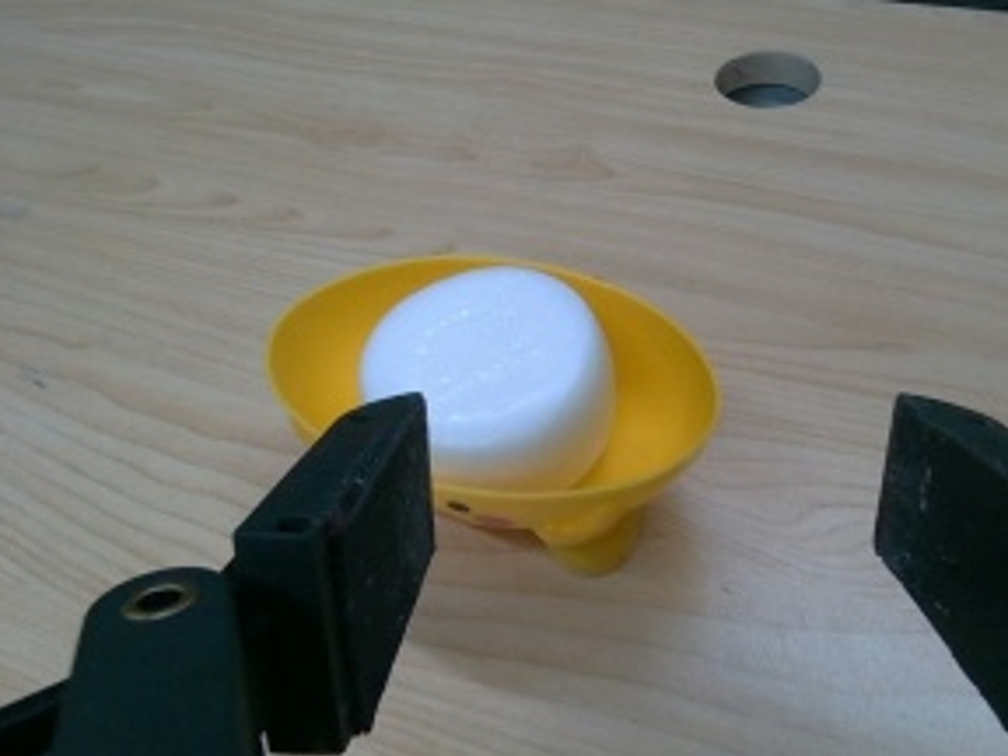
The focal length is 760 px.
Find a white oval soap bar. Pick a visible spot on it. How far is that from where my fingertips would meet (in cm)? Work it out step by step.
Where the fingertips would meet: pixel (654, 464), depth ≈ 11.2 cm
White oval soap bar: pixel (488, 341), depth ≈ 19.4 cm
Ahead = object depth − fingertip depth = 19.4 − 11.2 = 8.2 cm
Right of the fingertips ≈ -3.6 cm
Down from the fingertips ≈ -2.6 cm
Straight-line distance = √(ahead² + right² + down²) = √(8.2² + (-3.6)² + (-2.6)²) = 9.3 cm
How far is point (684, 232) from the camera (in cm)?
30.6
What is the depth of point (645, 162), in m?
0.34
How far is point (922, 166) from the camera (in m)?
0.32
